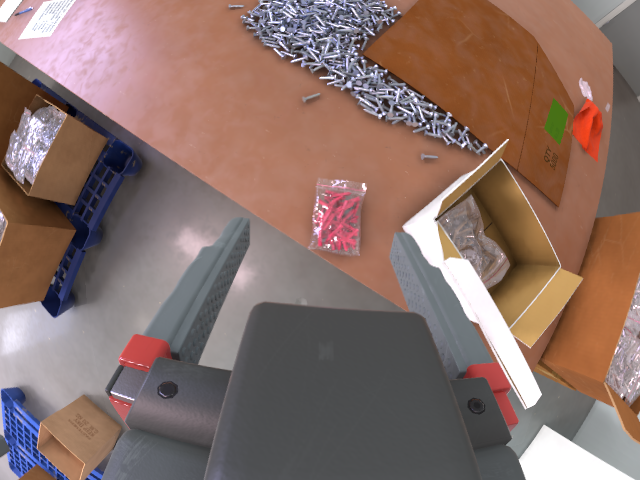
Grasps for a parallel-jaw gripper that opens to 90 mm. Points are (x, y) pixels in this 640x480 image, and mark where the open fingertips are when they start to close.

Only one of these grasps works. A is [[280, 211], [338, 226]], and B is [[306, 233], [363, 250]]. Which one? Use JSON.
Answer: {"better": "B", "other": "finger_hits_object"}

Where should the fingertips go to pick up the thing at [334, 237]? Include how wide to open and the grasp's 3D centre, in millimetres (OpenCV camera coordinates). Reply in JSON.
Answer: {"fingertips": [[313, 210], [363, 230]], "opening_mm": 81, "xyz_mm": [28, -29, 453]}

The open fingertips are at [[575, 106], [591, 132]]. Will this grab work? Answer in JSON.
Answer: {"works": true}

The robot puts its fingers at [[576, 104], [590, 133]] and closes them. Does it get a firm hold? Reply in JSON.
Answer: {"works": true}

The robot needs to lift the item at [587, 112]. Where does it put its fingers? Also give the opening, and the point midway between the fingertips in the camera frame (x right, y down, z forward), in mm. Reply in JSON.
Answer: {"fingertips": [[579, 116], [590, 137]], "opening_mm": 60, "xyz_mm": [655, -279, 499]}

